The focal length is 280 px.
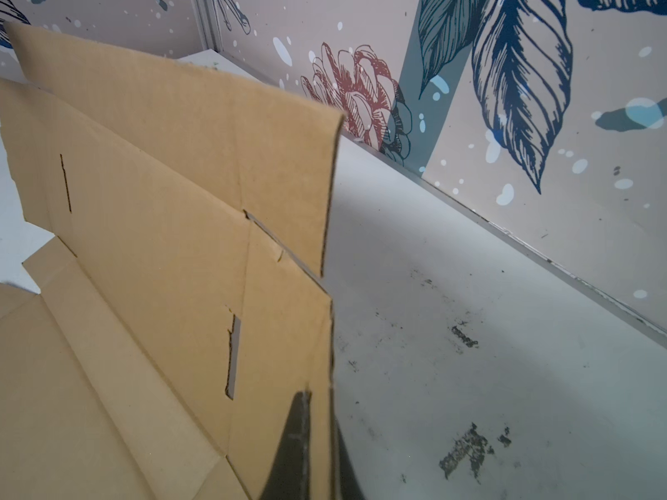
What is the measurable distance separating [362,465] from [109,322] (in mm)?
255

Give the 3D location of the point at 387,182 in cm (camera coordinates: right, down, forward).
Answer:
(7.6, -9.2, 41.8)

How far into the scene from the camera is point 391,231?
366mm

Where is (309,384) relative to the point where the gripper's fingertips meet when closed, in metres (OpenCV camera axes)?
(-0.001, -0.006, 0.002)

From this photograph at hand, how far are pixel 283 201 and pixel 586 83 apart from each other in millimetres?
352

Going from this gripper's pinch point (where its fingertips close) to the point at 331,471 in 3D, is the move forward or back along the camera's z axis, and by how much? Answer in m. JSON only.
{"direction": "back", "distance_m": 0.032}

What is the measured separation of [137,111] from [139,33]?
70.1cm

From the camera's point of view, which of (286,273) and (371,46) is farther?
(371,46)

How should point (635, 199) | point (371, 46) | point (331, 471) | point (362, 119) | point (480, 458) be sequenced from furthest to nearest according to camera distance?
point (362, 119)
point (371, 46)
point (635, 199)
point (480, 458)
point (331, 471)

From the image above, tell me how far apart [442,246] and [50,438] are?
1.349 ft

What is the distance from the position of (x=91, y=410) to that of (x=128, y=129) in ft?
0.713

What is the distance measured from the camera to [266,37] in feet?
1.862

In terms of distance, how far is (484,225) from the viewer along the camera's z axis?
390 millimetres

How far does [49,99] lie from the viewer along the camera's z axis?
0.193 meters

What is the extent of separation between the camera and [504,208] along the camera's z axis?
1.291ft

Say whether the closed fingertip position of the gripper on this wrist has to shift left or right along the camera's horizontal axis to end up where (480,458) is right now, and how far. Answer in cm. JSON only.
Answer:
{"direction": "right", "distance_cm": 12.3}

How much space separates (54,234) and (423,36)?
0.522 metres

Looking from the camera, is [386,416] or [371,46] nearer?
[386,416]

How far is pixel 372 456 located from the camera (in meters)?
0.230

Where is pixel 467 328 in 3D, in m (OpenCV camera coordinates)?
(0.134, 0.075, 0.299)

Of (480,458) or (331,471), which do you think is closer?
(331,471)

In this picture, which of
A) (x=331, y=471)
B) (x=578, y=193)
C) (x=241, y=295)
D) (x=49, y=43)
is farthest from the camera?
(x=578, y=193)

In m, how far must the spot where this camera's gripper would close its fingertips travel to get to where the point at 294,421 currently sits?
0.019

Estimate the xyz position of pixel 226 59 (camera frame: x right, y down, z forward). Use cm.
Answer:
(-25.1, -41.2, 62.8)

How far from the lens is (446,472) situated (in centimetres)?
22.9

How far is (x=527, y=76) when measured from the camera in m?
0.315

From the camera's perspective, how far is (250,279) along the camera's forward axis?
115 mm
